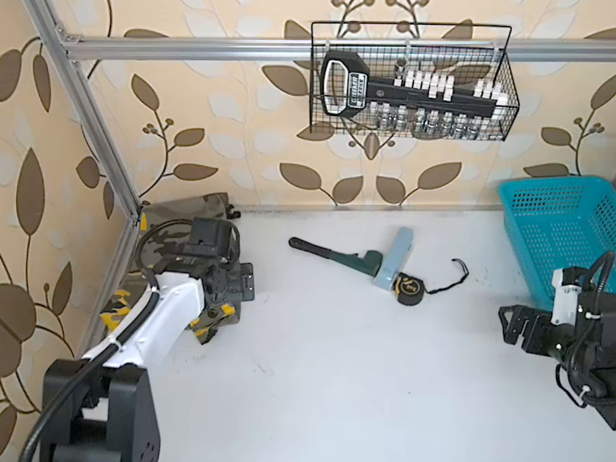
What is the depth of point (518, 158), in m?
1.154
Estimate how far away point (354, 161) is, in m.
1.156
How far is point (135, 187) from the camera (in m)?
1.244
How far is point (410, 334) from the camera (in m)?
1.026
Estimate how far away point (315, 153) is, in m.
1.143
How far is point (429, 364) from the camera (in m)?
0.939
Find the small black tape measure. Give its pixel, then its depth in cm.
(408, 290), 103.9 cm
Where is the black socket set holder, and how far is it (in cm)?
(347, 88), 86.6 cm
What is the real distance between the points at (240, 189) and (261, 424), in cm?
56.1
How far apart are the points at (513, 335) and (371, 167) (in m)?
0.547
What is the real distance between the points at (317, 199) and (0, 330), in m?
0.711
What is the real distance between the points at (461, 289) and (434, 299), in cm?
7.6
